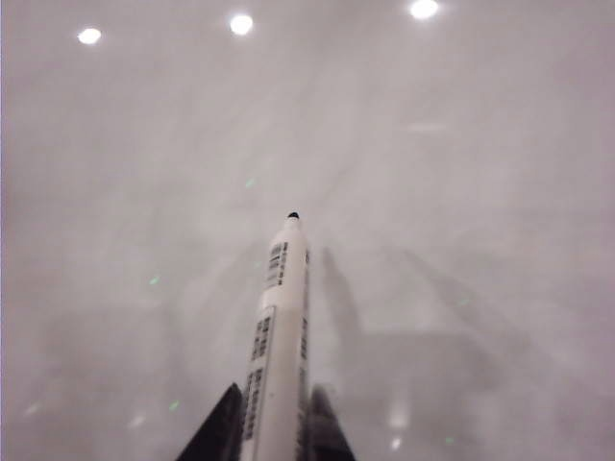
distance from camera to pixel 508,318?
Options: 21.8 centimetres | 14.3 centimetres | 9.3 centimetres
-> 21.8 centimetres
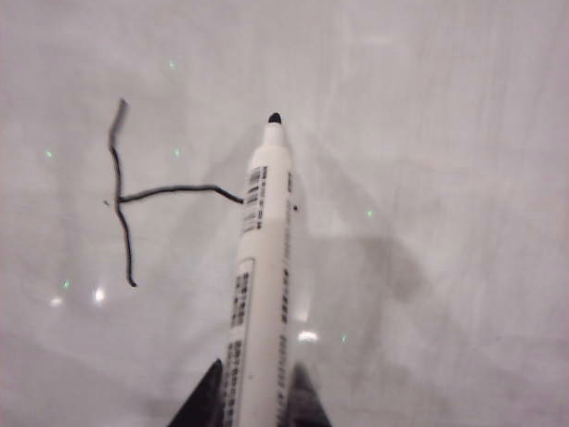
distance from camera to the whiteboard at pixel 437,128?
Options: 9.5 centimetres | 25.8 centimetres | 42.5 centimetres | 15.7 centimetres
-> 15.7 centimetres
